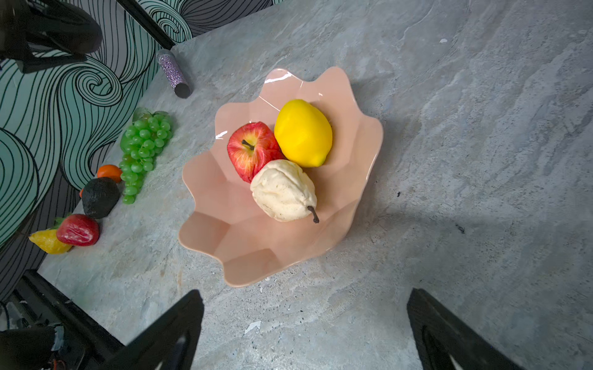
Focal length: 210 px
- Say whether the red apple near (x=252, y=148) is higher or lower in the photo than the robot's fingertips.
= higher
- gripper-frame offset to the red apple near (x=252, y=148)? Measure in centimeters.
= 5.8 left, 1.1 up, 17.1 forward
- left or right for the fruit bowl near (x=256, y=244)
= left
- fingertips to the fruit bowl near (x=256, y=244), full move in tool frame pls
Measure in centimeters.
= 5.2 left, 7.6 down, 11.8 forward
